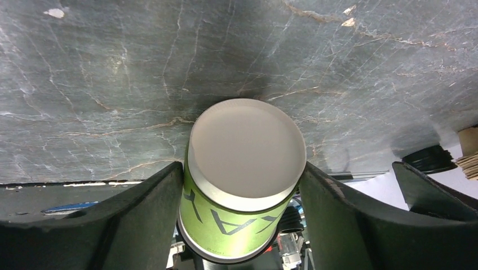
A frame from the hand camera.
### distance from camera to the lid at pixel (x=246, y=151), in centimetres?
Roughly 11.7 centimetres.

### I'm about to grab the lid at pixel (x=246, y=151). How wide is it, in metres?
It's about 0.057 metres across.

